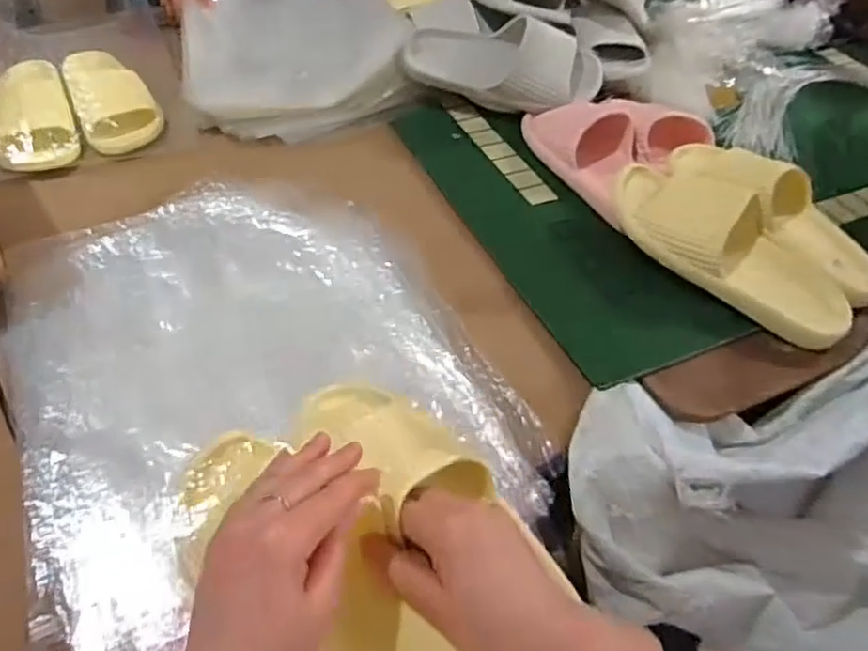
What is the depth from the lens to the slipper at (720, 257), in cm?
65.5
